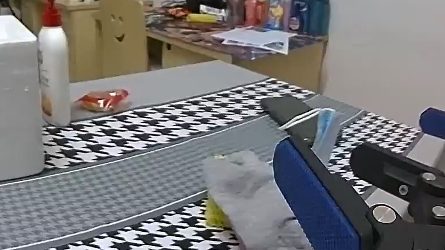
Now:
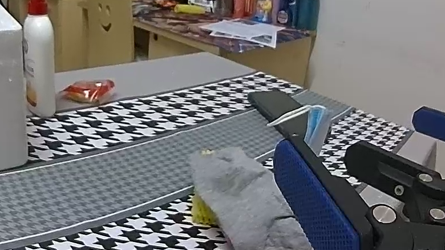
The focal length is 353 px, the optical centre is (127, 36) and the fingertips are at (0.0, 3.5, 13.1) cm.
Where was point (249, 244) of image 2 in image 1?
[261, 245]
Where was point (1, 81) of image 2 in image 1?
[17, 91]
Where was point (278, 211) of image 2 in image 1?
[288, 212]
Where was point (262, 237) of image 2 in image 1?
[274, 237]
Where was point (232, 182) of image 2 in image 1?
[244, 185]
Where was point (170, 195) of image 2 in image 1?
[184, 199]
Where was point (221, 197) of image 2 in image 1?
[233, 199]
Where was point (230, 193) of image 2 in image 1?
[242, 196]
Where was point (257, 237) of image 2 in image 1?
[269, 238]
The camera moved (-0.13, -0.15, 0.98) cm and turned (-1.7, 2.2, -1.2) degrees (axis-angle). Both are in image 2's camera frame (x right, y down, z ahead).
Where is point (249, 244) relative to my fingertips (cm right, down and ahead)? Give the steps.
In image 1: (261, 245)
Lens distortion: too large to triangulate
Depth by eye ~ 23.0 cm
Right of the camera ~ 9.5 cm
Down from the camera ~ 16.3 cm
Offset = (right, down, depth) - fingertips = (9.5, 16.3, 23.0) - (0.0, 3.5, 13.1) = (9.5, 12.8, 9.9) cm
Would the fingertips close on that exact spot? no
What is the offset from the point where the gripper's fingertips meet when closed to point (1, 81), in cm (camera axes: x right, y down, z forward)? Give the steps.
In image 1: (17, 91)
Lens distortion: small
Corrected for the turn = (17, 91) rotated by (1.7, -2.2, 1.2) degrees = (1, 78)
Shift in y = 78 - 81 = -3 px, too small to triangulate
Depth by eye ~ 33.4 cm
Right of the camera ~ -12.6 cm
Down from the camera ~ 4.4 cm
Offset = (right, down, depth) - fingertips = (-12.6, 4.4, 33.4) - (0.0, 3.5, 13.1) = (-12.6, 0.9, 20.3) cm
Would the fingertips close on that exact spot? no
